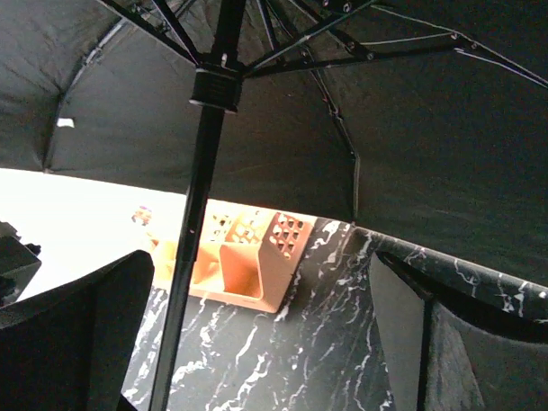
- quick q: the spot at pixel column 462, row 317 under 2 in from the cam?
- No
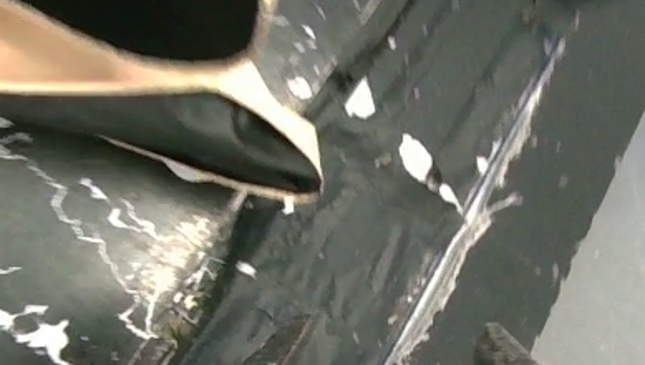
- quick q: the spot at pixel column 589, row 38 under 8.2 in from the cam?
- No
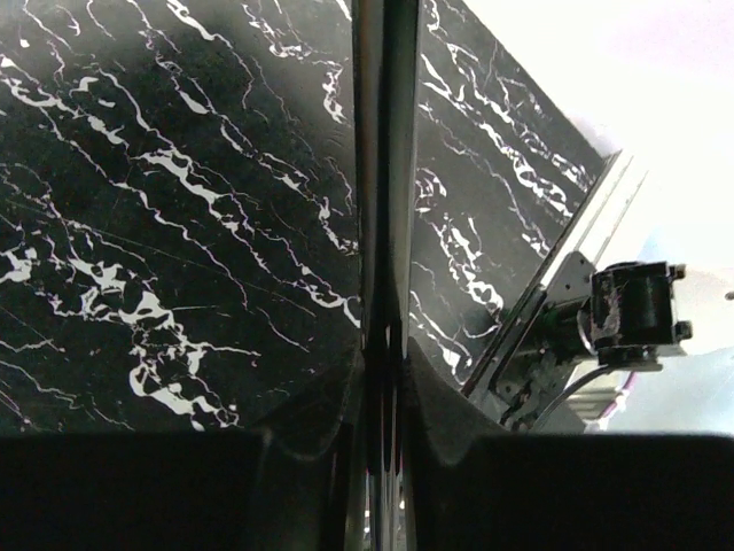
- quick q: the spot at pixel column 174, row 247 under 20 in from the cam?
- Yes
